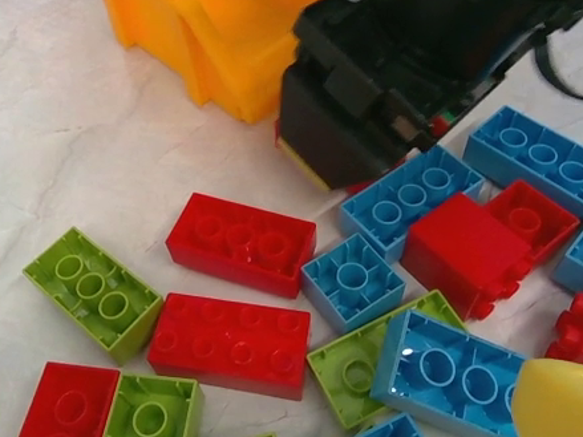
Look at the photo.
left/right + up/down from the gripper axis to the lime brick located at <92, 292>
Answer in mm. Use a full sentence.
The alignment correction needed for the lime brick located at <92, 292> in gripper coordinates is 73 mm to the left and 75 mm down.

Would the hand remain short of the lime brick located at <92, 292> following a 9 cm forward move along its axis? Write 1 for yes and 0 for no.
1

